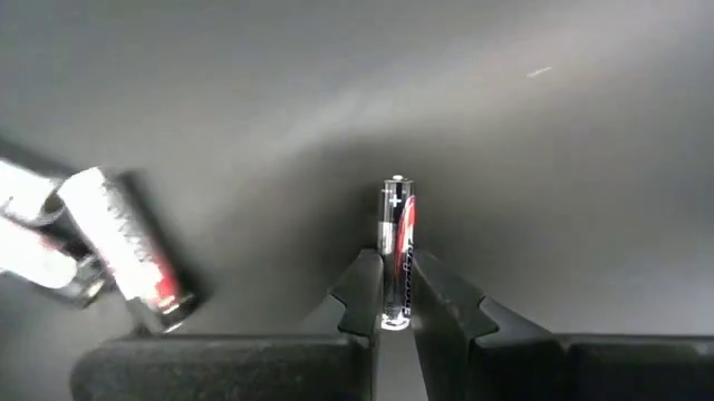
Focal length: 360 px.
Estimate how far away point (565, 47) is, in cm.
12.3
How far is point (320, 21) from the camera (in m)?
0.12
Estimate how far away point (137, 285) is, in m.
0.11
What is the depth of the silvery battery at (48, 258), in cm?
9.9
